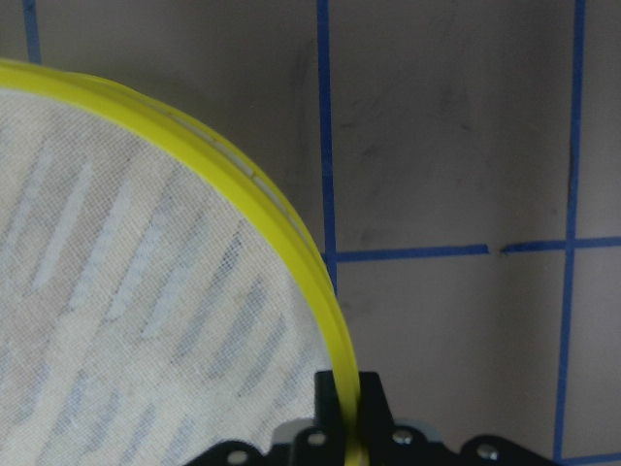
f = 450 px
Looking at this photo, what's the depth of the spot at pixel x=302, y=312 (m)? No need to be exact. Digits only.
0.15
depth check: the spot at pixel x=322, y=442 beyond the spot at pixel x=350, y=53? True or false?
false
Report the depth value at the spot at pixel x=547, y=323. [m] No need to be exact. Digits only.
0.45
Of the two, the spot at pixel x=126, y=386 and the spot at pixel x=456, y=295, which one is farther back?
spot at pixel x=456, y=295
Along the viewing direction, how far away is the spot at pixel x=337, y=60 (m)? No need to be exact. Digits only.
0.39
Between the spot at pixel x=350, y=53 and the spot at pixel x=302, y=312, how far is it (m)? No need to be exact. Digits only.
0.30
